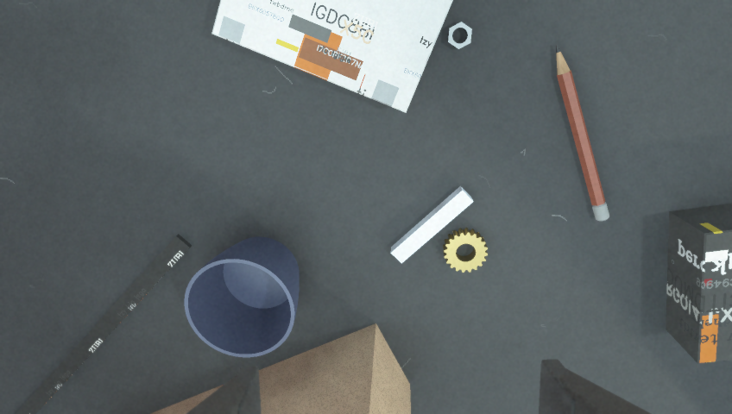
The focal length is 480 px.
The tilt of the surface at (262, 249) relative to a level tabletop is 82°.
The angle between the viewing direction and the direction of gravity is 19°.
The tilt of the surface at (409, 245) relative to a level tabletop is 0°.
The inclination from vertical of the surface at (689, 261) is 0°.
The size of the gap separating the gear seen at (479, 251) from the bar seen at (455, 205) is 0.4 inches.
